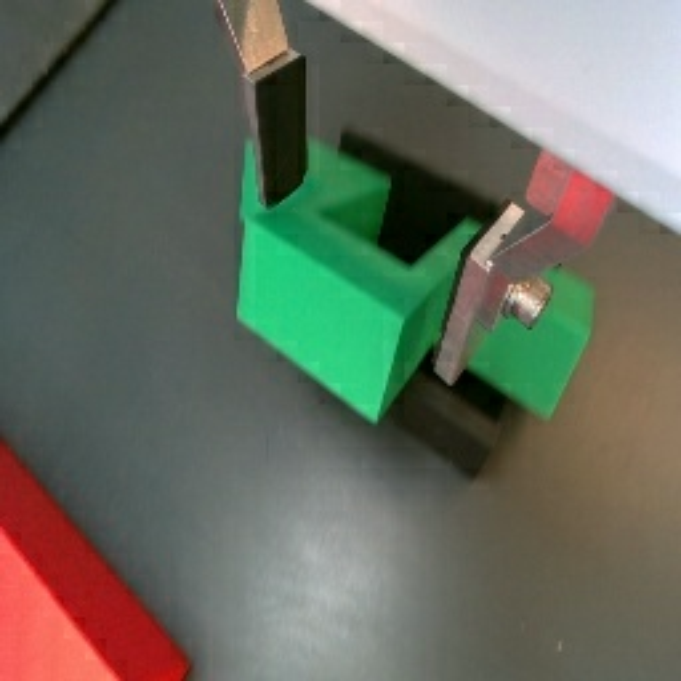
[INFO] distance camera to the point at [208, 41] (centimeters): 32.4
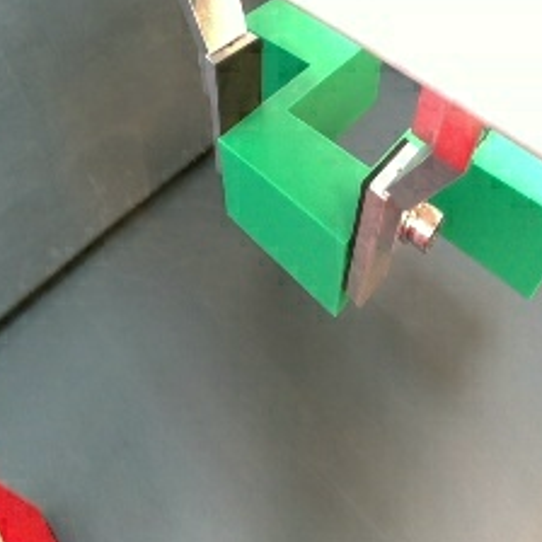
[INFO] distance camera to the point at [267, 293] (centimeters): 22.5
